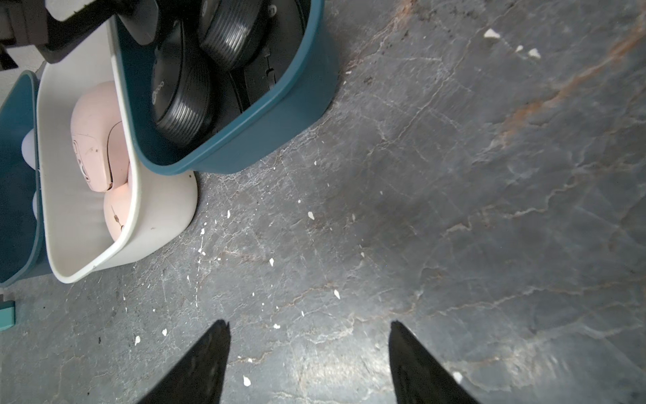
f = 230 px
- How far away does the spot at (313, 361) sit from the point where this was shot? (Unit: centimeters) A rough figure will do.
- 17 centimeters
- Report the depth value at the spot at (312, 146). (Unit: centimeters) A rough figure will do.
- 18 centimeters
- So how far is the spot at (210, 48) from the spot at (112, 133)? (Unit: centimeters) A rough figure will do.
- 15 centimeters
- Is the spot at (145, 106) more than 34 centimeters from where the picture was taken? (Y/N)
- N
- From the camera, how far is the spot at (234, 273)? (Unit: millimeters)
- 205 millimeters
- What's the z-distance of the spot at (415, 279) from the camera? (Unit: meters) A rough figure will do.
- 0.14 meters
